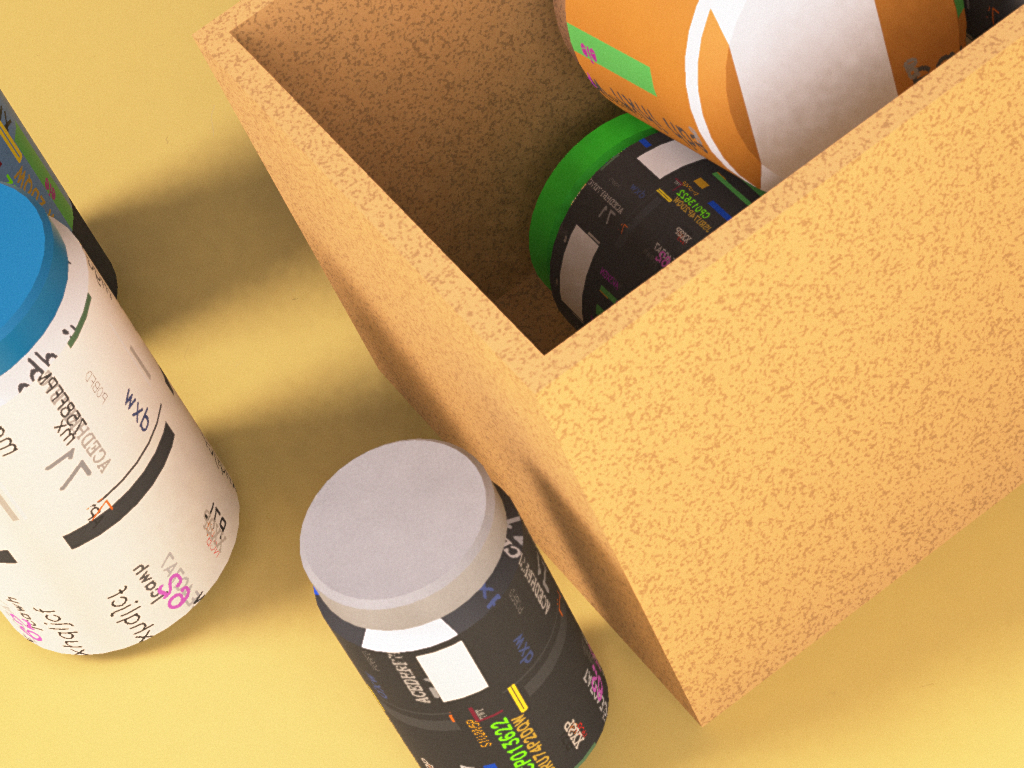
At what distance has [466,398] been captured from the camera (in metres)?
0.922

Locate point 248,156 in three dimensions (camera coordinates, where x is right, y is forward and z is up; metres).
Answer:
(-0.099, 1.150, 0.085)

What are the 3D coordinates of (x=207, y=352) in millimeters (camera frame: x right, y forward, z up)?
(-109, 1095, 11)

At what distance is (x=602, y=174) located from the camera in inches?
38.24

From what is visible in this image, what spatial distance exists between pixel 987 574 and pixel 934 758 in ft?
0.214

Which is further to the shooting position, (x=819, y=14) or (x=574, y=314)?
(x=574, y=314)

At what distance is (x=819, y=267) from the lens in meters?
0.840

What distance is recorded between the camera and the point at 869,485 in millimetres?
909

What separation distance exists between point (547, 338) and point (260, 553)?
0.122m

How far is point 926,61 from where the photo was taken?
0.896 m

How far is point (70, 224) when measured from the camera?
1.095 metres

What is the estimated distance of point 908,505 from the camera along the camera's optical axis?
925 mm

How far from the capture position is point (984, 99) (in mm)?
837

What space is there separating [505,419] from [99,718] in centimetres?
21.0

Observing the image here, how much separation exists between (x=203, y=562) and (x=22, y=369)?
4.65 inches

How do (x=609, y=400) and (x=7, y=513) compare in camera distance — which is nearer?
(x=609, y=400)
